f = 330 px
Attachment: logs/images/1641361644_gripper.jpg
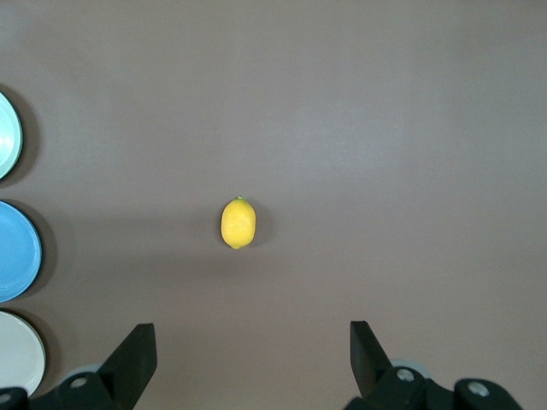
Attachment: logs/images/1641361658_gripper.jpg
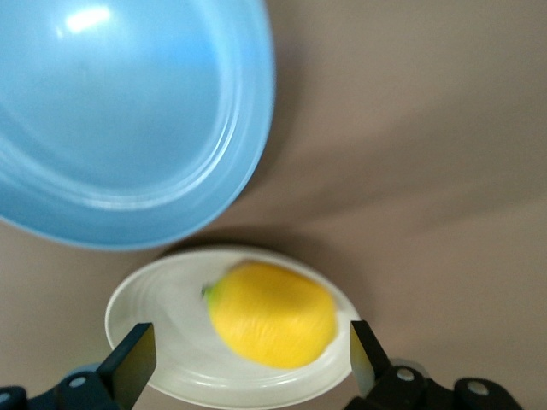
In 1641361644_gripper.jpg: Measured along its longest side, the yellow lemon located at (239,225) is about 3.7 inches.
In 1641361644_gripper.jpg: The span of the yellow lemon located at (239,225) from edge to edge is 2.5 inches.
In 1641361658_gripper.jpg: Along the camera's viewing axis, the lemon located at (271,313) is 8.3 inches out.
